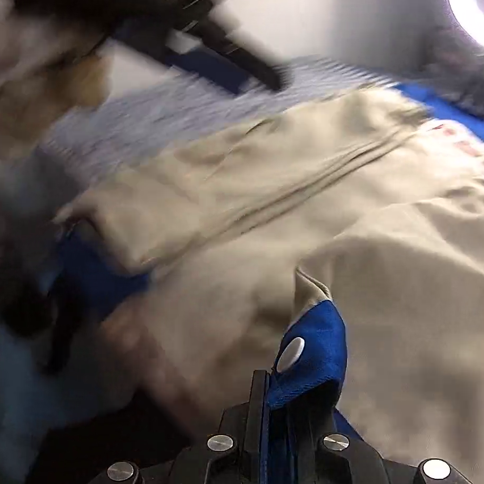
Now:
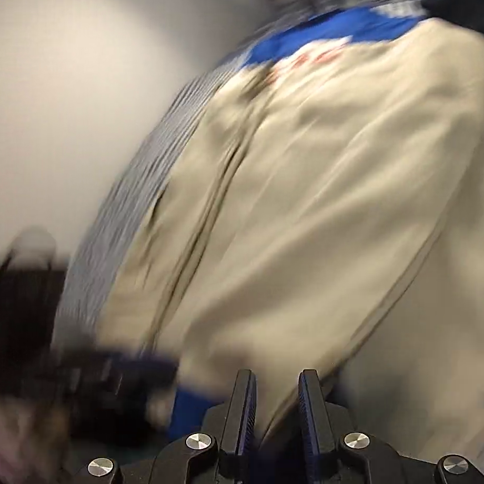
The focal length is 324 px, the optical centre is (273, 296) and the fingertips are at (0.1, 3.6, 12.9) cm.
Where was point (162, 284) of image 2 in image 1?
[231, 203]
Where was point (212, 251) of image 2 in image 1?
[304, 215]
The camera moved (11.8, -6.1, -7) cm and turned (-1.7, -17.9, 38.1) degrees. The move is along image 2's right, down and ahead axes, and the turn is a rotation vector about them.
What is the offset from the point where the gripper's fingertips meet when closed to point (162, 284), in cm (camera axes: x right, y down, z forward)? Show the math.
In image 1: (231, 203)
Lens distortion: small
Corrected for the turn = (231, 203) rotated by (1.7, 17.9, -38.1) degrees = (274, 208)
Parallax in x = 274 − 162 = 112 px
Pixels from centre = 274 − 273 = 1 px
Depth = (focal length × move right − pixels from centre × move ahead) / parallax = (324 × 11.8 − 1 × (-7)) / 112 = (3823.2 − (-7)) / 112 = 3830.2 / 112 = 34.2 cm
Right of the camera ≈ -12.3 cm
Down from the camera ≈ -1.2 cm
Offset = (right, down, depth) − fingertips = (-12.3, -1.2, 34.2) − (0.1, 3.6, 12.9) = (-12.4, -4.8, 21.3) cm
Is that point where the fingertips would close? no
